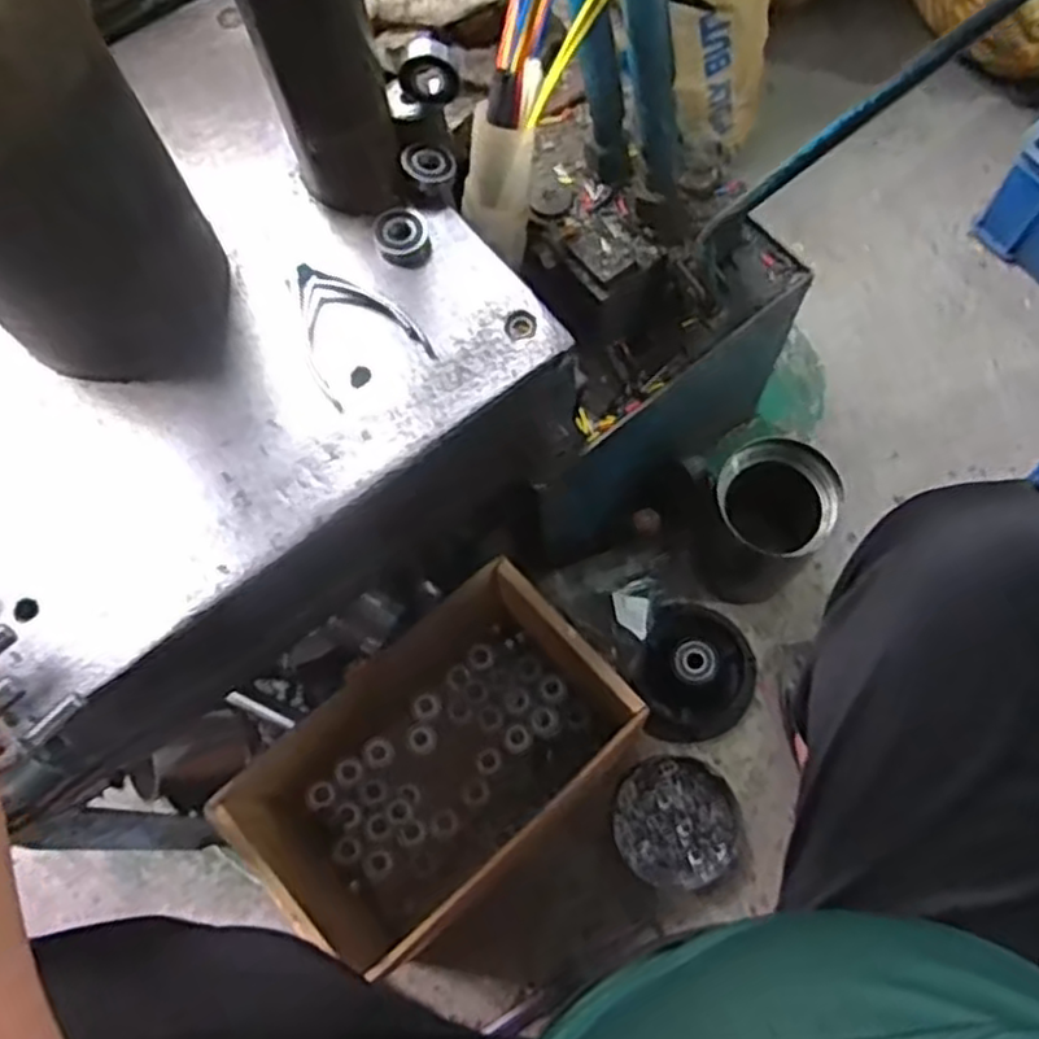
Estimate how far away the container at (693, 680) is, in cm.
90.9
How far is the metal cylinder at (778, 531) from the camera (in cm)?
90.9
